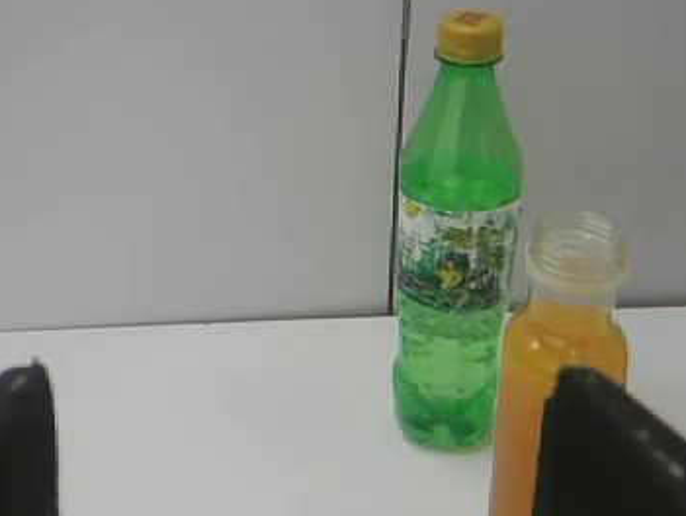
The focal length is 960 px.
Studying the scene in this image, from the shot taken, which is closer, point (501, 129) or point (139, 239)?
point (501, 129)

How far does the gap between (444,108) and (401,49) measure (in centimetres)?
12.2

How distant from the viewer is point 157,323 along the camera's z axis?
0.640m

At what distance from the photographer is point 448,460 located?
541mm

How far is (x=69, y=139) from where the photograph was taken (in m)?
0.568

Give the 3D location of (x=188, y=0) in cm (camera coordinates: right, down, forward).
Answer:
(-8.8, -14.6, 53.2)

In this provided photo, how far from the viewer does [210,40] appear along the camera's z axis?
546 mm

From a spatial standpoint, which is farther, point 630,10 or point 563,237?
point 630,10

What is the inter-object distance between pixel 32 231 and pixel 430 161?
0.276 metres

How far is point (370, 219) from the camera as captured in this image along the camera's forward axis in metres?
0.622

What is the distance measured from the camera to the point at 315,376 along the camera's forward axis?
594 millimetres

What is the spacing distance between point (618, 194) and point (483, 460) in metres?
0.205

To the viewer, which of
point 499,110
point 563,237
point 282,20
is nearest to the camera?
point 563,237

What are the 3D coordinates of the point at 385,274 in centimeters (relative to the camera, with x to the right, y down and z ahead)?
(2.9, 1.1, 64.5)

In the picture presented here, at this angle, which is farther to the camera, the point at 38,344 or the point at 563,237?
the point at 38,344

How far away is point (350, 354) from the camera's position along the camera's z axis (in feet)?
2.020

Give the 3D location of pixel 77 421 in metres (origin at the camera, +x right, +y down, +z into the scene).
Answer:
(-0.151, 0.092, 0.547)

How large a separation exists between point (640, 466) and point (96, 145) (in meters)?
0.514

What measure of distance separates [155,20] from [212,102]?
0.196 ft

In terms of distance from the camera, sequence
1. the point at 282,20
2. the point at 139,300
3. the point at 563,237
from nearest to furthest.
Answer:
the point at 563,237 < the point at 282,20 < the point at 139,300

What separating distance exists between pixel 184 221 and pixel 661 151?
1.007 feet

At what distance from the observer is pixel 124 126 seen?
567 millimetres

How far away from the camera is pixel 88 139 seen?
22.40 inches
